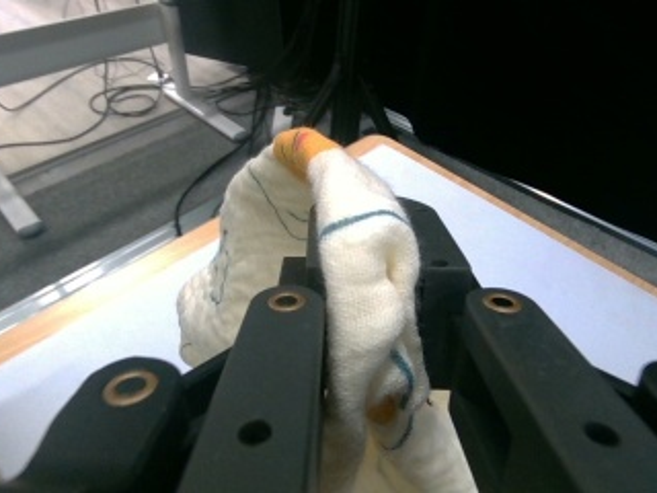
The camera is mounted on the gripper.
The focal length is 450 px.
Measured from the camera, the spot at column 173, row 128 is 1.694 metres away.
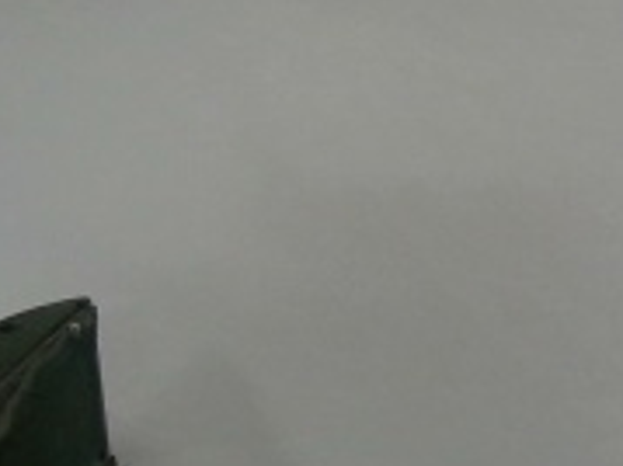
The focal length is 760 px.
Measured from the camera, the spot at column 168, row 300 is 0.118 metres away.
